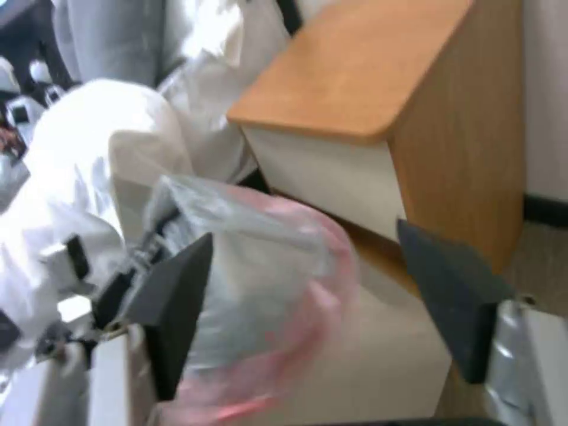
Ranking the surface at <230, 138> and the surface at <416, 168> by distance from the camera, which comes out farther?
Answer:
surface at <230, 138>
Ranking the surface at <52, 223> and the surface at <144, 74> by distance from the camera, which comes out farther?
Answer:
surface at <144, 74>
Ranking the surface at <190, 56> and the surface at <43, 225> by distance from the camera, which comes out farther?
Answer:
surface at <190, 56>
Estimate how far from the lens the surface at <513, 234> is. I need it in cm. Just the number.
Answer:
58
